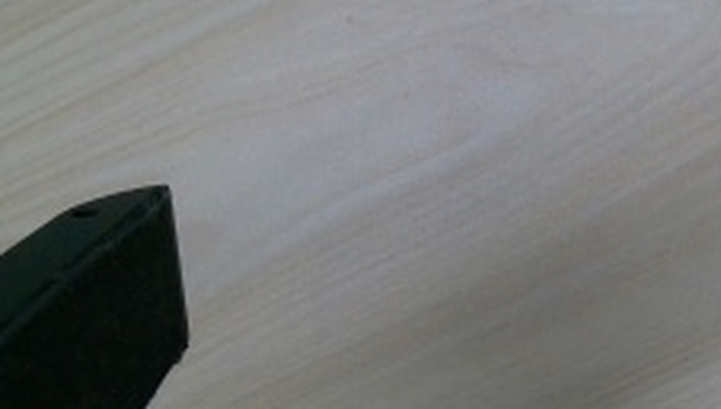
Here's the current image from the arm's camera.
The spot at (311, 260) — depth? A rough figure will do.
about 7 inches
What's the camera's distance to the spot at (397, 250)? A rough figure will do.
about 7 inches
How far away from the viewer does the spot at (288, 164) sit? A rough figure will do.
about 7 inches
